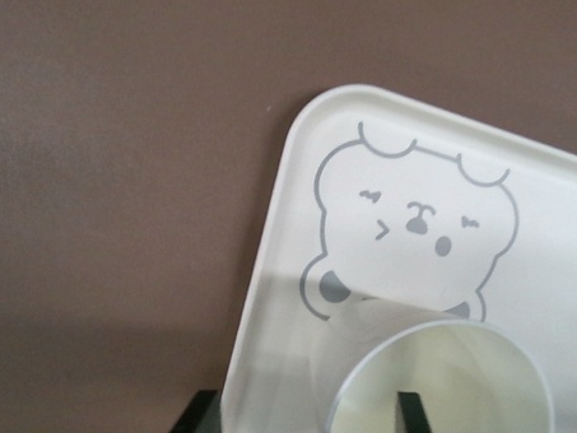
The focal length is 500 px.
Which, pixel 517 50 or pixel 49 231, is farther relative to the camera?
pixel 517 50

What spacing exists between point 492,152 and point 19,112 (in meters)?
0.20

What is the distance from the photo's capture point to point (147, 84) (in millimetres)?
213

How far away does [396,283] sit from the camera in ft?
0.74

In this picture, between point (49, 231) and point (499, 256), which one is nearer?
point (49, 231)

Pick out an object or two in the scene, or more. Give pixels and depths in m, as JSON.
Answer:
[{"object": "cup", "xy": [474, 381], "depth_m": 0.193}]

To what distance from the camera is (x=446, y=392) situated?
214mm

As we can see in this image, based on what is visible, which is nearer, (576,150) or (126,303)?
(126,303)

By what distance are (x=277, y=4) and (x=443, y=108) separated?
88 mm

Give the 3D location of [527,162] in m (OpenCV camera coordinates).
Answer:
(0.116, -0.027, 0.231)

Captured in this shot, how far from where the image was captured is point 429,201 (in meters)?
0.23

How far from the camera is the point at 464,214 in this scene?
0.749 feet

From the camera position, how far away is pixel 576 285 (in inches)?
9.35

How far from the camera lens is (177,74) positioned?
0.21 metres

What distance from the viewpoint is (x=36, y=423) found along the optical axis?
21.1 cm

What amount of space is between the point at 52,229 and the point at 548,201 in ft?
0.74

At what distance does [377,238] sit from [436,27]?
0.10 m

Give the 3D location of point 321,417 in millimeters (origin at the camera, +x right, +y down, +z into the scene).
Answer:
(10, 61, 145)
